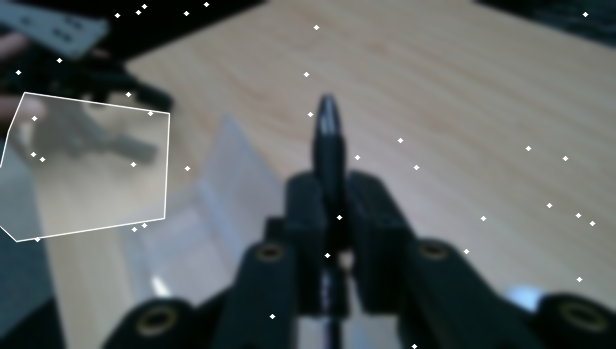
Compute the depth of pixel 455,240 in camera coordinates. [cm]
25
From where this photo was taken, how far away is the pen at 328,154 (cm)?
10
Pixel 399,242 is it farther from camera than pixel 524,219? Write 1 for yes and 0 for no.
0
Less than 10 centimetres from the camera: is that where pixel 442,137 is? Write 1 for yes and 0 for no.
0
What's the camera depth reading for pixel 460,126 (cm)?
33
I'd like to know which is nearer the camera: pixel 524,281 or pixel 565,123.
pixel 524,281
